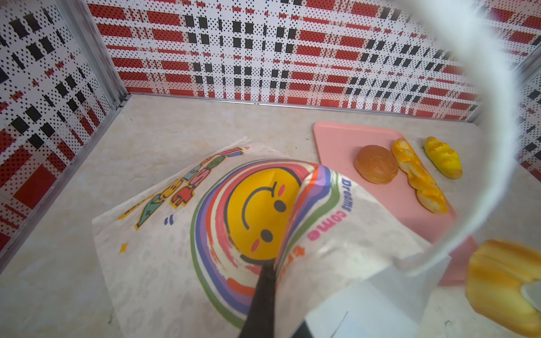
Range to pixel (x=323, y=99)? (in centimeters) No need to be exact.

approximately 64 cm

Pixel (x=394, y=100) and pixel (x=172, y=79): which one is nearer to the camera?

pixel (x=172, y=79)

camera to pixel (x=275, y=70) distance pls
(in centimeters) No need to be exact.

approximately 56 cm

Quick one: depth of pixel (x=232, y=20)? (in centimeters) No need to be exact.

approximately 46 cm

